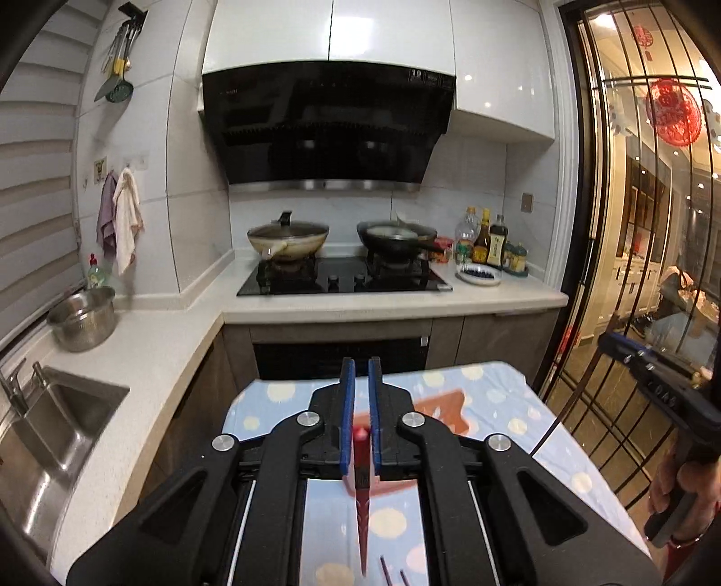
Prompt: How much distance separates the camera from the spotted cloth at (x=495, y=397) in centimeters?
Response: Its depth is about 54.7cm.

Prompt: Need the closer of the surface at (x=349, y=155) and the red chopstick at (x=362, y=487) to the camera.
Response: The red chopstick at (x=362, y=487) is closer.

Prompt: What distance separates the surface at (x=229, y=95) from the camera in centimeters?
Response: 68.8cm or so.

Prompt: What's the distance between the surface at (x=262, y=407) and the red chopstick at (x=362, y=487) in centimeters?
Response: About 46.8cm.

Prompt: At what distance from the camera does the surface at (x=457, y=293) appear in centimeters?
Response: That's 94.4cm.

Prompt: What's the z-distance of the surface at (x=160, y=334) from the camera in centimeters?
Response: Looks like 61.6cm.

